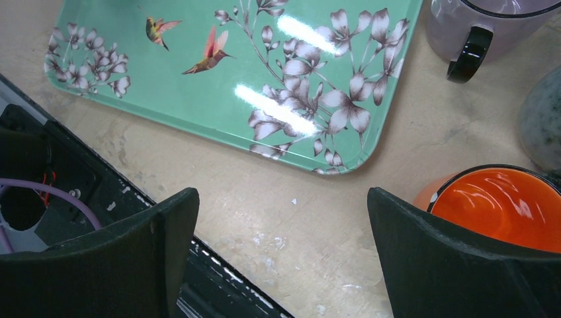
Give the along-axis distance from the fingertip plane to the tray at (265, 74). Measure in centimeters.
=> The tray at (265, 74) lies ahead of the gripper tips, along the gripper axis, by 19.2 cm.
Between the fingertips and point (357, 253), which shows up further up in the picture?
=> In the picture, the fingertips appear further up.
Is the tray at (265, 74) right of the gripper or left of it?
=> Compared with the jaws, the tray at (265, 74) is off to the left.
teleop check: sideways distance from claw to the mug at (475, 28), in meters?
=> The left-right offset of the mug at (475, 28) with respect to the end effector is 0.135 m right.
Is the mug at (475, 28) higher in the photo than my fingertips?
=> Yes.
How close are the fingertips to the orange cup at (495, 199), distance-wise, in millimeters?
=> From the fingertips, the distance to the orange cup at (495, 199) comes to 207 mm.
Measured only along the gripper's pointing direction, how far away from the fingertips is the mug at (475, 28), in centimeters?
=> The approach-axis offset between the TCP and the mug at (475, 28) is 11.7 cm.
